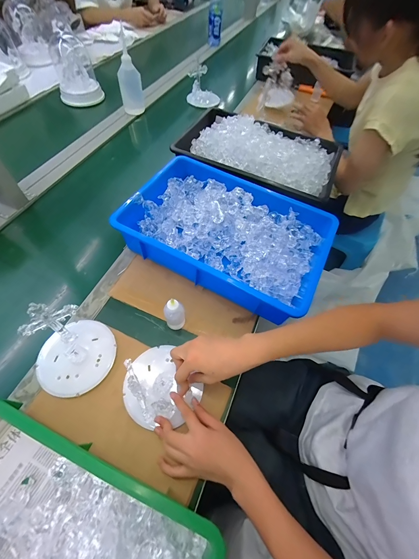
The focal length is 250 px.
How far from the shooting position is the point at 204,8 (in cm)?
183.9

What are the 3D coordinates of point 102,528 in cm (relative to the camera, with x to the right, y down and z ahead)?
(-12.9, 30.0, 29.5)

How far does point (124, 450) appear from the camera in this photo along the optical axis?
1.230 ft

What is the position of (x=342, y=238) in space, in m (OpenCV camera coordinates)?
(0.546, -0.168, 1.006)

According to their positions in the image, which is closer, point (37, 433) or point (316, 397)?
point (37, 433)

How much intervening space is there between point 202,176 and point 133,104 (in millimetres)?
539

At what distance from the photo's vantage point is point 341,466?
1.217 feet

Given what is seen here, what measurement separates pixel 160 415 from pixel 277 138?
66.2cm

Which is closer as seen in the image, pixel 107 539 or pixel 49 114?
pixel 107 539

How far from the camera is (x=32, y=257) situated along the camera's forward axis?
760mm

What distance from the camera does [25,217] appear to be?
2.237 feet

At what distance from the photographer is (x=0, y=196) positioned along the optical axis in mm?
584

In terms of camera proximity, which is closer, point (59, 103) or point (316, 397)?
point (316, 397)

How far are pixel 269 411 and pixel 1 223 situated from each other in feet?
2.483

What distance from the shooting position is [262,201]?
57.2cm

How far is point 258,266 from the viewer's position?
0.501 m

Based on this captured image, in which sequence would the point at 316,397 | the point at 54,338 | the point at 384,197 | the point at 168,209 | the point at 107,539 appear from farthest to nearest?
the point at 384,197 → the point at 168,209 → the point at 316,397 → the point at 54,338 → the point at 107,539

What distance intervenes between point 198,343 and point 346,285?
81.5 centimetres

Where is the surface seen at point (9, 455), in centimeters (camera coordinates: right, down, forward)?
(-29.2, 25.6, 35.8)

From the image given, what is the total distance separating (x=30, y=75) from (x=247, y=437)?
1.565m

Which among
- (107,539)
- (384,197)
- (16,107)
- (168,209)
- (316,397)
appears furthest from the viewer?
(16,107)

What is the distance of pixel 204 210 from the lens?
21.71 inches

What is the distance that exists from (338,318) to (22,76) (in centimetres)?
152.1
